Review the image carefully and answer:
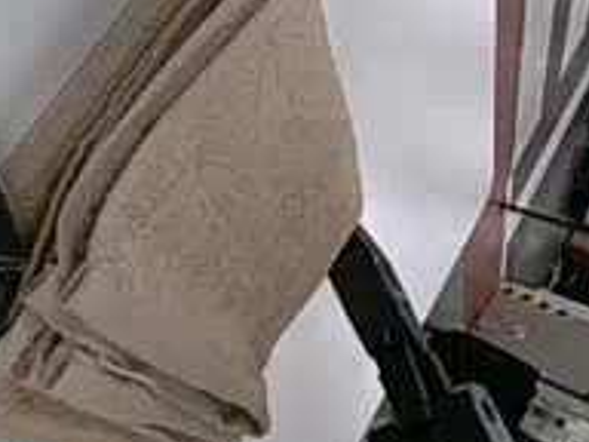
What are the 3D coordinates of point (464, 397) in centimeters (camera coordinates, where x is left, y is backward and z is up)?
(-8.3, -33.0, -8.7)

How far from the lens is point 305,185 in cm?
31.1

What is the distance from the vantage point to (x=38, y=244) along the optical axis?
0.675 ft

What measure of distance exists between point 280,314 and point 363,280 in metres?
0.052

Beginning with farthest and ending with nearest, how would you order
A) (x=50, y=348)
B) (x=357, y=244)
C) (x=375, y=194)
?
(x=375, y=194) > (x=357, y=244) > (x=50, y=348)

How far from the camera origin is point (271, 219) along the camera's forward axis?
0.988ft

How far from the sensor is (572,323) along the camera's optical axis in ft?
22.043

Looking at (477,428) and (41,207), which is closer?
(41,207)

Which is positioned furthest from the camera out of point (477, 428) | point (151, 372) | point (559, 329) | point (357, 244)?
point (559, 329)

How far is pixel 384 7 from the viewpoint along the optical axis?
416mm

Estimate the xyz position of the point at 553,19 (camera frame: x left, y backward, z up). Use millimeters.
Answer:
(-1701, -4617, 1321)

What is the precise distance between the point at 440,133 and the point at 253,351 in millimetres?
347

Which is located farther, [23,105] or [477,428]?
[477,428]

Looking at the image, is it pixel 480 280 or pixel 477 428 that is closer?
pixel 477 428

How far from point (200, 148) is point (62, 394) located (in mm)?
97

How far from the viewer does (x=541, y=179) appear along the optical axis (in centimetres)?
668.7

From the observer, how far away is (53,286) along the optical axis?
0.197m

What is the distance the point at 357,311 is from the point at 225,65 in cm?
18.0

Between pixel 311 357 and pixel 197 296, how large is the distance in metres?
0.274

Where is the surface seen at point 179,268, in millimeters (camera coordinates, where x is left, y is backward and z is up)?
(45, -256, -19)

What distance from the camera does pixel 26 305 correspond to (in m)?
0.194

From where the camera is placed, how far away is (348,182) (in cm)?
34.0

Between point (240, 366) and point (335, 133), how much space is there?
0.115 m
